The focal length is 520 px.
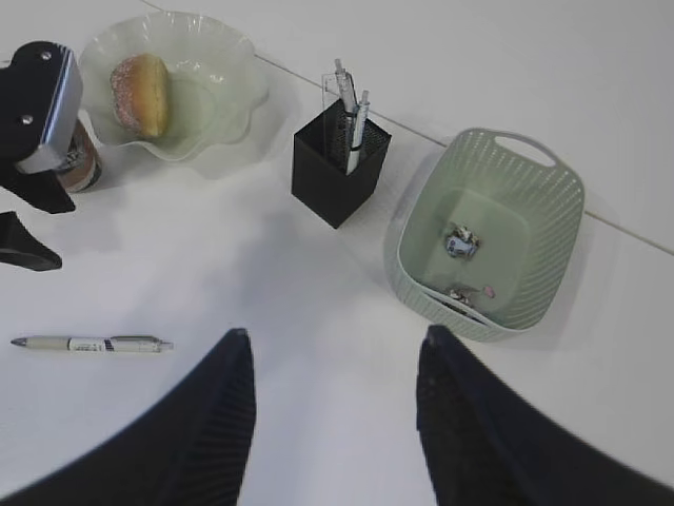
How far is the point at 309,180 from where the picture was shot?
560 mm

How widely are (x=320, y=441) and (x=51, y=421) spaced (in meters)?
0.247

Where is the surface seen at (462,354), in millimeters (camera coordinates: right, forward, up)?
(24, 101, -24)

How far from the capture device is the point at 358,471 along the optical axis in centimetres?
47.7

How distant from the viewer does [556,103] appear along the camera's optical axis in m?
0.706

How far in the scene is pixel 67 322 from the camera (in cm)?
51.8

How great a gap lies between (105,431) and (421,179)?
1.408 feet

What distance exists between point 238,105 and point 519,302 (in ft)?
1.325

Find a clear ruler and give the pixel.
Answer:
(335, 92)

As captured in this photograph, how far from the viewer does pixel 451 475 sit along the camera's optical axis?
0.316ft

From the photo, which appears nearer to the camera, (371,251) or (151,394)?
(151,394)

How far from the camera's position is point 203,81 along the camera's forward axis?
26.50 inches

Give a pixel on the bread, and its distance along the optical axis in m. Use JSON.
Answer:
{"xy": [142, 93], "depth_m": 0.584}

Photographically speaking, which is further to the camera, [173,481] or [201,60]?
[201,60]

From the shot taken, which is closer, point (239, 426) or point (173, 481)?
point (173, 481)

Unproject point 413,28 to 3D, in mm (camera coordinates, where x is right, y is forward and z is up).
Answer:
(108, 752, 295)

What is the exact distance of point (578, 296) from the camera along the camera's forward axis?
1.898 feet

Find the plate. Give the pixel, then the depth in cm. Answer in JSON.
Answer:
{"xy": [173, 84], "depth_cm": 66.7}

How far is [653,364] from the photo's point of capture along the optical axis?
549 mm

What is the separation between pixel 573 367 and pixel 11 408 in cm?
54.8
